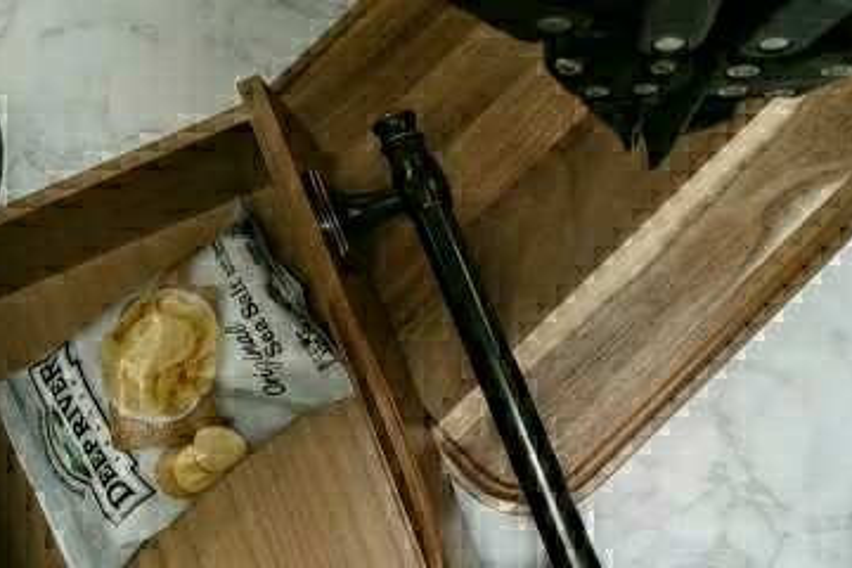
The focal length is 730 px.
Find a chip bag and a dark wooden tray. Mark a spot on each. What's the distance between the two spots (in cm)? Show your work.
Chip bag: pixel (164, 391), depth ≈ 37.7 cm
Dark wooden tray: pixel (696, 270), depth ≈ 43.3 cm
Gap across the image ≈ 29.6 cm
Depth gap = 43.3 - 37.7 = 5.6 cm
Total distance = √(gap across the image² + depth gap²) = √(29.6² + 5.6²) = 30.1 cm
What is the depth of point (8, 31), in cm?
48.0
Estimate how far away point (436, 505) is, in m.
0.351
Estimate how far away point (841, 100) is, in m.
0.441
